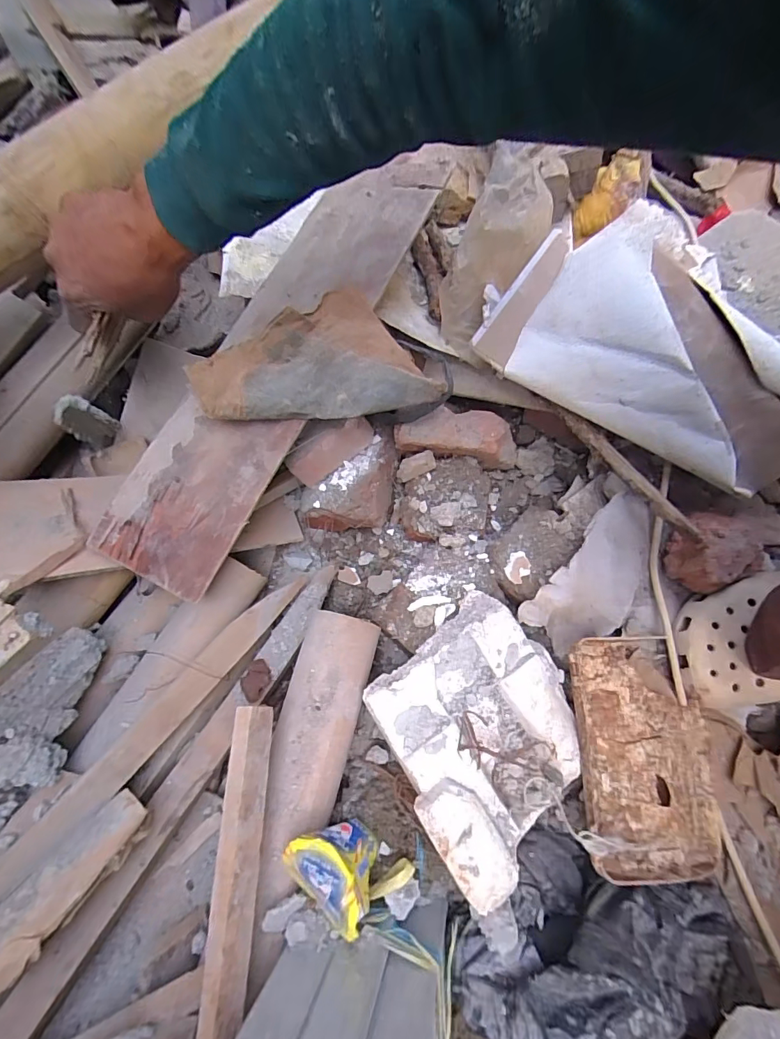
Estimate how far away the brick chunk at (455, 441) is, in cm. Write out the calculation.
Edge pixels: (395, 428), (516, 448)
Actual size ~ 14.3 cm
Size in pixels = sqrt((516 - 395)**2 + (448 - 428)**2) = 123 px
Focal length ~ 450 px
Distance from the camera = focal length * actual size / size in pixels = 450 * 14.3 / 123 = 52.3 cm
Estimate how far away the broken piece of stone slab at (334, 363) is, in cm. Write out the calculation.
Edge pixels: (192, 391), (447, 381)
Actual size ~ 24.9 cm
Size in pixels = sqrt((447 - 192)**2 + (391 - 381)**2) = 255 px
Distance from the camera = focal length * actual size / size in pixels = 450 * 24.9 / 255 = 43.9 cm
